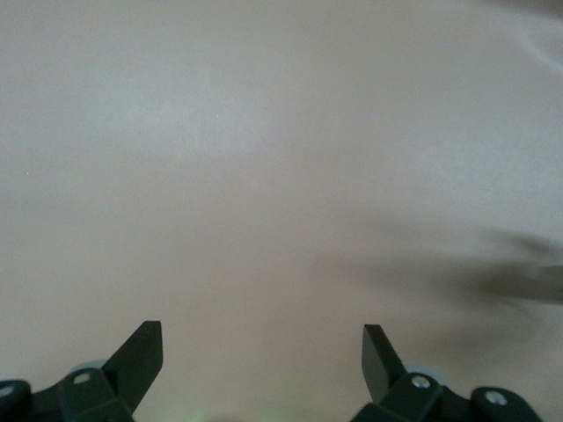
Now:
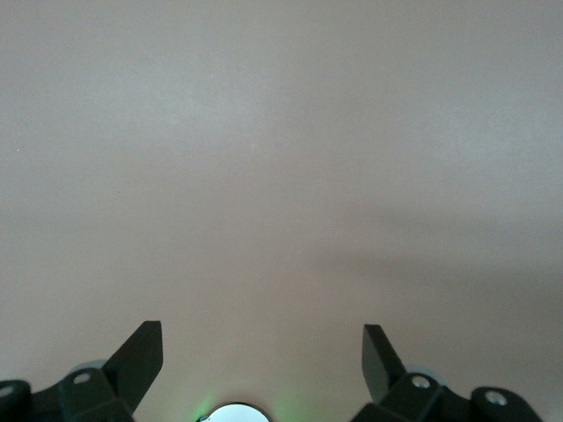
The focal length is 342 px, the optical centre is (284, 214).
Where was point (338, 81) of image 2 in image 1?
[336, 129]
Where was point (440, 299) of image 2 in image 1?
[421, 336]
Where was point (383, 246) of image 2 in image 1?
[371, 284]
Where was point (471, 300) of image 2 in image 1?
[451, 338]
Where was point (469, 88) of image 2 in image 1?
[456, 143]
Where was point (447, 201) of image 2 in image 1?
[431, 245]
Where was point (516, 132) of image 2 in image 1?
[497, 185]
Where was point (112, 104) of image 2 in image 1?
[121, 136]
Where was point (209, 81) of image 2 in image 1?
[216, 121]
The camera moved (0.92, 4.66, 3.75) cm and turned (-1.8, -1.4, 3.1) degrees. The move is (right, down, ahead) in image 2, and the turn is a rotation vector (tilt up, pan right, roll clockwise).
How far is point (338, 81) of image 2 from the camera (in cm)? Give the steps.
In image 1: (336, 129)
Lens distortion: small
With the camera's turn undone = (336, 129) rotated by (1.8, 1.4, -3.1) degrees = (340, 114)
Disparity in y = 114 - 81 = 33 px
Pixels from centre = 114 - 214 = -100 px
Depth = (focal length * move down - pixels from centre * move ahead) / disparity = (342 * 4.66 - (-100) * 3.75) / 33 = (1593.72 - (-375)) / 33 = 1968.72 / 33 = 59.7 cm
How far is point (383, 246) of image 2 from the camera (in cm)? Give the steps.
In image 1: (371, 284)
Lens distortion: small
With the camera's turn undone = (371, 284) rotated by (1.8, 1.4, -3.1) degrees = (383, 268)
Disparity in y = 268 - 246 = 22 px
Pixels from centre = 268 - 214 = 54 px
Depth = (focal length * move down - pixels from centre * move ahead) / disparity = (342 * 4.66 - 54 * 3.75) / 22 = (1593.72 - 202.5) / 22 = 1391.22 / 22 = 63.2 cm
